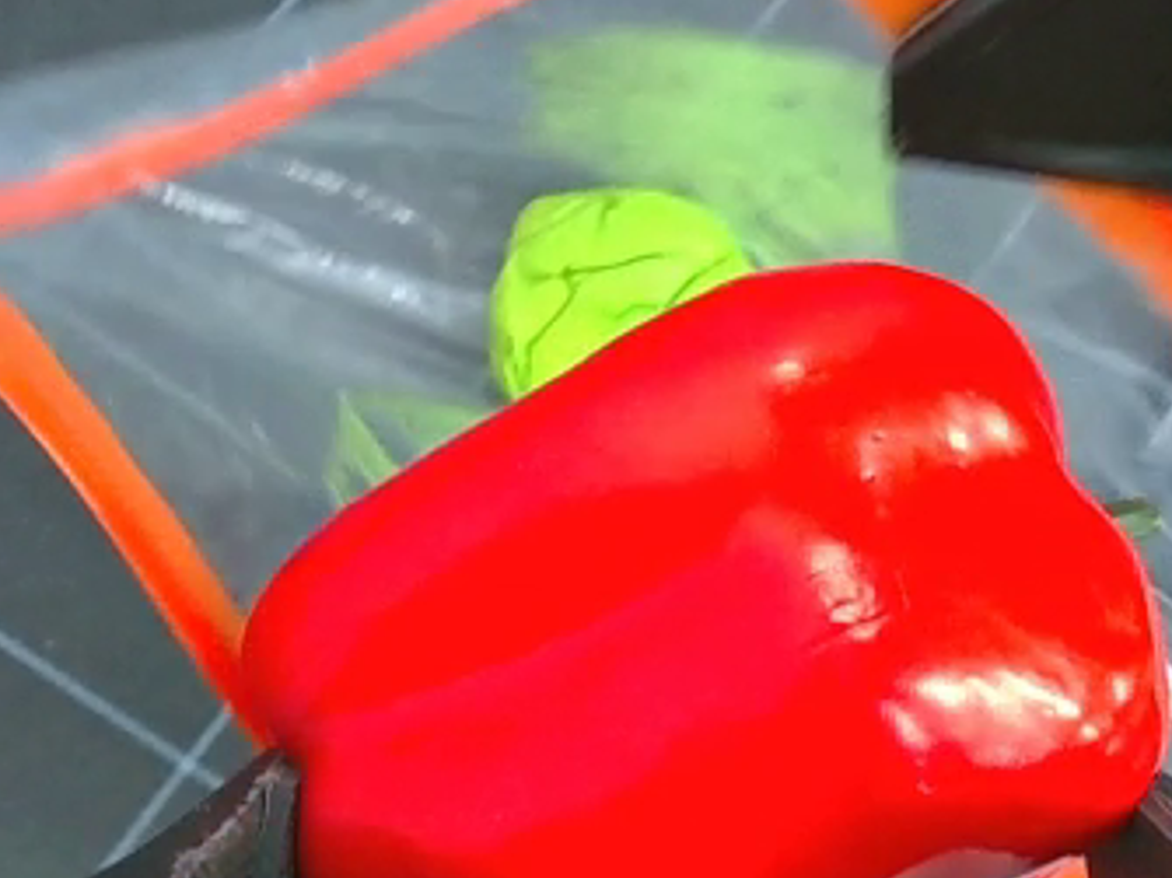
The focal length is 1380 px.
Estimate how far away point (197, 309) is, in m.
0.374
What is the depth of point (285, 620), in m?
0.129
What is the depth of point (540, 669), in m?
0.119
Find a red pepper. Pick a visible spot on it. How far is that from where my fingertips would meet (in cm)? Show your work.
Where the fingertips would meet: at (728, 777), depth ≈ 14.9 cm
Red pepper: at (743, 655), depth ≈ 11.3 cm
Ahead = object depth - fingertip depth = 11.3 - 14.9 = -3.6 cm
Right of the fingertips ≈ 0.2 cm
Down from the fingertips ≈ -1.4 cm
Total distance = sqrt(ahead^2 + right^2 + down^2) = sqrt((-3.6)^2 + 0.2^2 + (-1.4)^2) = 3.9 cm
